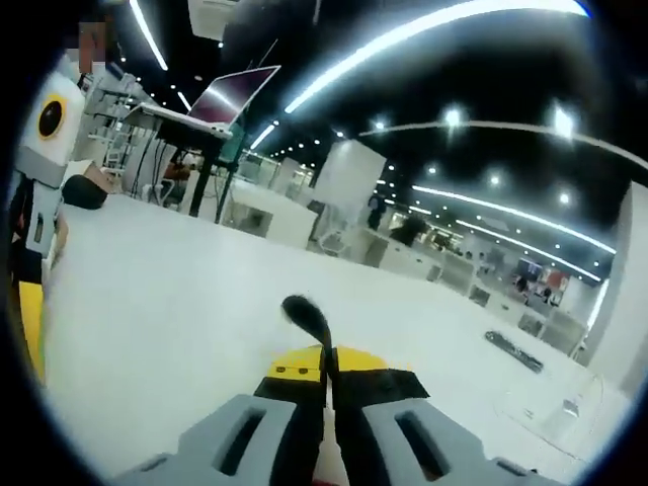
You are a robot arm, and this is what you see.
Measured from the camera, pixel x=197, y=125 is 33 cm away.
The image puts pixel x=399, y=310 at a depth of 30 cm.
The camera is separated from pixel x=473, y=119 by 202 cm.
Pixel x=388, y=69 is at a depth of 204 cm.
